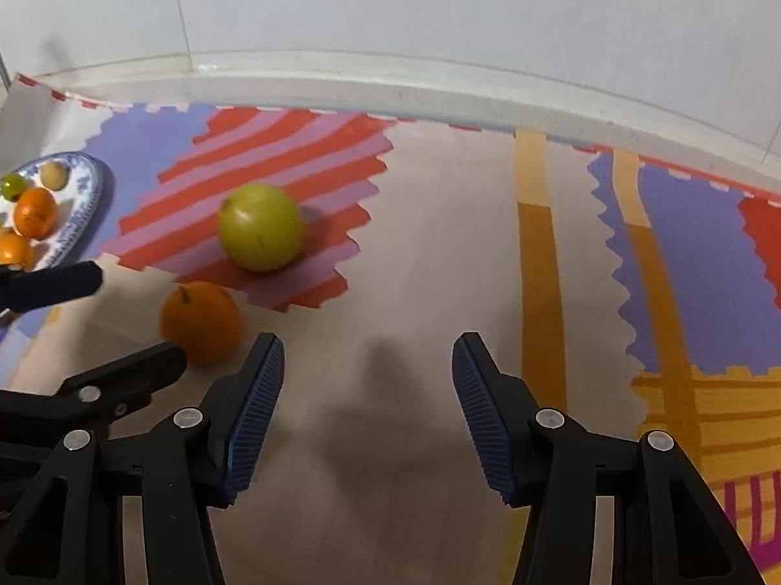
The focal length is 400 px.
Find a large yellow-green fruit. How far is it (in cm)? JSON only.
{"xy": [259, 219], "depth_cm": 19.8}
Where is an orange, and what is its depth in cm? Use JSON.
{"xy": [198, 313], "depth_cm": 16.7}
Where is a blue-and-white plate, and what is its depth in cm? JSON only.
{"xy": [79, 199], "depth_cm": 26.5}
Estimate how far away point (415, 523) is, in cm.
13.1
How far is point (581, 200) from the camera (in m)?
0.27
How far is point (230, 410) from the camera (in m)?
0.08
